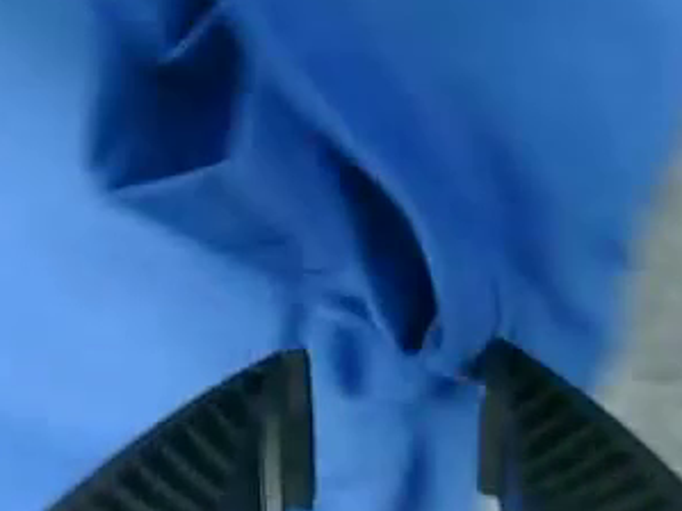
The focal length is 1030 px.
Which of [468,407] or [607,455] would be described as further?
[468,407]

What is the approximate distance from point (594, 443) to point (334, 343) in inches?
2.06

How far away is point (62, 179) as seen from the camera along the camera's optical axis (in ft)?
0.506

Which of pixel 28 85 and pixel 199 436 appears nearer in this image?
pixel 199 436

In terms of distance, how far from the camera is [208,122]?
0.491 feet

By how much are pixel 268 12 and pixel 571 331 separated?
0.213 feet

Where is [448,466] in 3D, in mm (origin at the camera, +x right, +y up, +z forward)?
(17, -32, 160)

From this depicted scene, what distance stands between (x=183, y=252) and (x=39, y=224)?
0.073ft

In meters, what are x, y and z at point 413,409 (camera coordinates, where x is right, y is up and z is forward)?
(0.011, -0.023, 0.158)

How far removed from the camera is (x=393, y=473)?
160 millimetres

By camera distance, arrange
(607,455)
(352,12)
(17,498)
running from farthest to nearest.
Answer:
(17,498) → (352,12) → (607,455)

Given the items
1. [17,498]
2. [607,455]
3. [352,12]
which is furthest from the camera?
[17,498]

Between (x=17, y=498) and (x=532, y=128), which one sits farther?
(x=17, y=498)

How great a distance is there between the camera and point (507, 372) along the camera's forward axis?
0.131m

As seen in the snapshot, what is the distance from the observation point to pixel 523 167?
14.6 centimetres

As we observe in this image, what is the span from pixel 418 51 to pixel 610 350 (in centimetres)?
5.7

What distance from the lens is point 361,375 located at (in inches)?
6.17

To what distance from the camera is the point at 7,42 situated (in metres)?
0.149

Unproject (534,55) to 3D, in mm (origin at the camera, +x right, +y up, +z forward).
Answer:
(27, 28, 141)

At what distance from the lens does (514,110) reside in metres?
0.144

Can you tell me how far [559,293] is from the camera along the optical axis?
0.151m

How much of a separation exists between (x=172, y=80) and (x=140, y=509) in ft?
0.222
